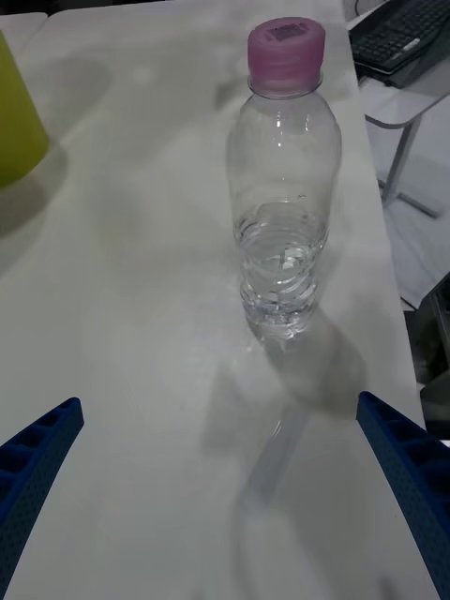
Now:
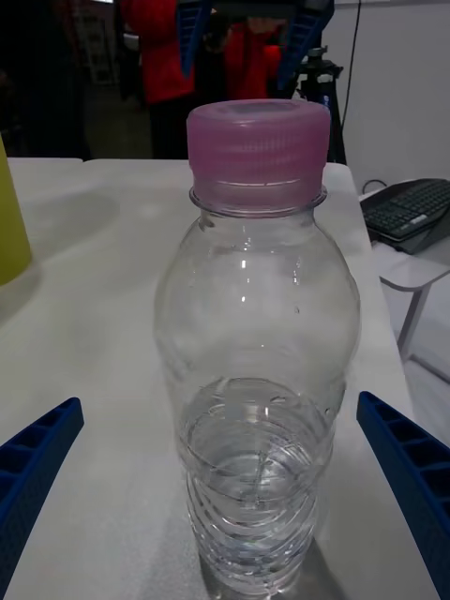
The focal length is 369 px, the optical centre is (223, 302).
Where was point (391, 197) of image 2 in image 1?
[385, 19]
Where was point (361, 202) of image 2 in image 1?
[350, 33]
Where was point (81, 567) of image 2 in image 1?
[176, 337]
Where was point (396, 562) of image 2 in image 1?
[367, 309]
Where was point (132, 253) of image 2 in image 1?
[140, 121]
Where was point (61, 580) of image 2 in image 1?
[167, 344]
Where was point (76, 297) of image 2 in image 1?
[104, 169]
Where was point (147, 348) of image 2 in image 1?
[179, 202]
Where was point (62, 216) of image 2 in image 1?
[57, 88]
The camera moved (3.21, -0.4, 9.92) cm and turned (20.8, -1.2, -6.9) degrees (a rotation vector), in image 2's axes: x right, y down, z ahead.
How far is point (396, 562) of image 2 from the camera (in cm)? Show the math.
Same point in image 1: (367, 309)
Lens distortion: small
With the camera's turn undone = (367, 309) rotated by (-20.8, 1.2, 6.9) degrees = (378, 471)
Disparity in y = 471 − 562 = -91 px
Pixels from centre = 471 − 302 = 169 px
Depth = (focal length × move down − pixels from centre × move ahead) ÷ disparity = (369 × (-0.4) − 169 × 9.92) ÷ (-91) = (-147.6 − 1676.48) ÷ (-91) = -1824.08 ÷ (-91) = 20.0 cm
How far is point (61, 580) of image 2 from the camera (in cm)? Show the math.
Same point in image 1: (167, 344)
Lens distortion: small
With the camera's turn undone = (167, 344) rotated by (-20.8, 1.2, 6.9) degrees = (155, 484)
Disparity in y = 484 − 580 = -96 px
Pixels from centre = 484 − 302 = 182 px
Depth = (focal length × move down − pixels from centre × move ahead) ÷ disparity = (369 × (-0.4) − 182 × 9.92) ÷ (-96) = (-147.6 − 1805.44) ÷ (-96) = -1953.04 ÷ (-96) = 20.3 cm
